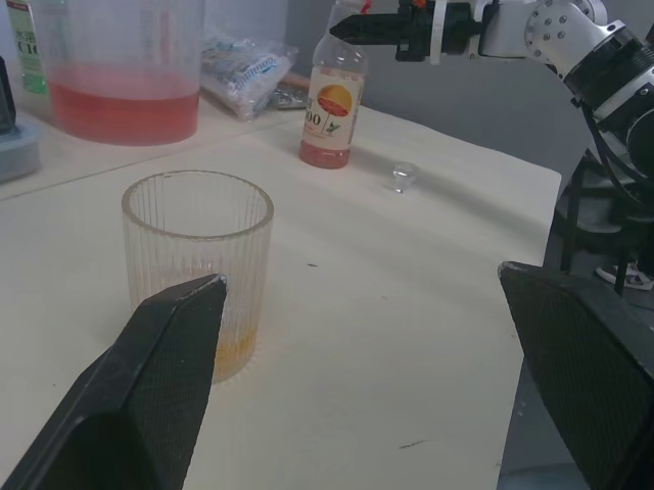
**Distance of the surface at (434, 443) from the lens? (in cm)**
20.2

**How far back from the lens is the surface at (390, 361)? (in cm)**
24.5

**Please tell me whether the surface at (257, 67) or the surface at (68, 186) is farther from the camera.**
surface at (257, 67)

**Say how far the surface at (570, 77) is from the surface at (390, 361). (in cm)**
30.4

**Camera distance of the surface at (570, 77)? (in cm)**
35.3

**Please report the distance between the lens and the surface at (243, 338). (in cm)**
20.5

**Estimate the distance from the camera to the surface at (66, 48). (in cm)**
37.8

